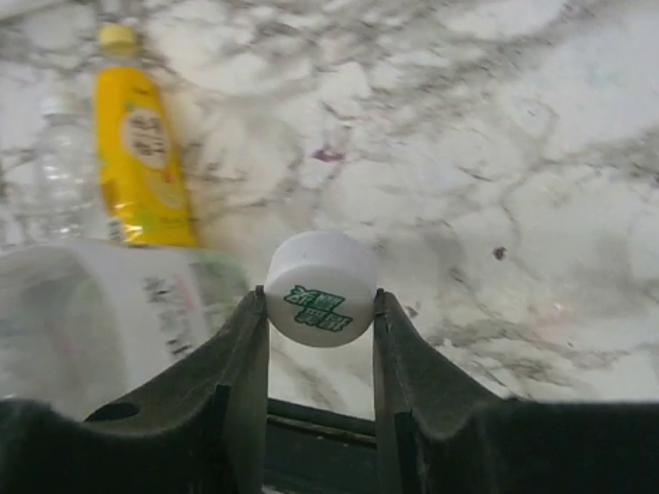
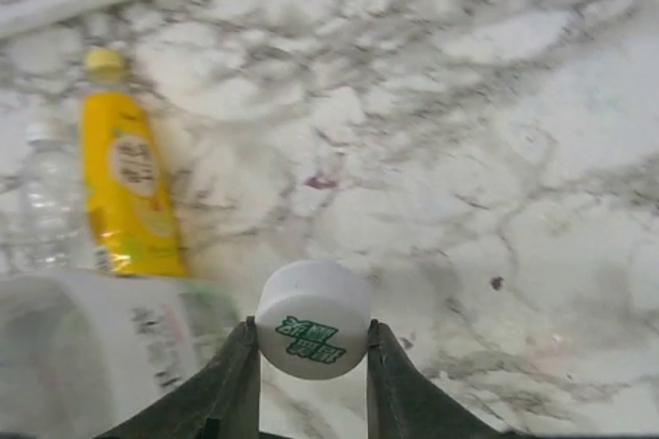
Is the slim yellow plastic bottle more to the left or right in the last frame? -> left
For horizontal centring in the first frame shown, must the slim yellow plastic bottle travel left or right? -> right
